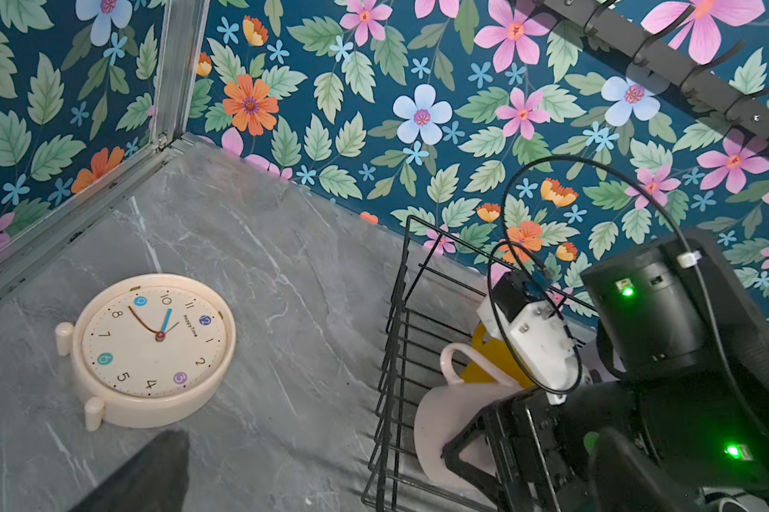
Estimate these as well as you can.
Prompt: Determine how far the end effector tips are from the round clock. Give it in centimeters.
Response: 33.3 centimeters

